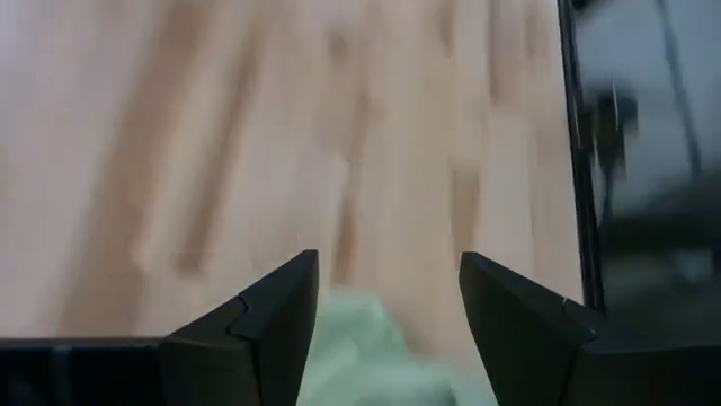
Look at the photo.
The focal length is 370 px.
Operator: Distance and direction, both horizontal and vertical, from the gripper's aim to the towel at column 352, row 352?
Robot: 19 mm to the left; 139 mm down
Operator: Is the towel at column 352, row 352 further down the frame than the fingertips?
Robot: yes
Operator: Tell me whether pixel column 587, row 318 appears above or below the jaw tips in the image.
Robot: below
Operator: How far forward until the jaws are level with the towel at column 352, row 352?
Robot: 121 mm
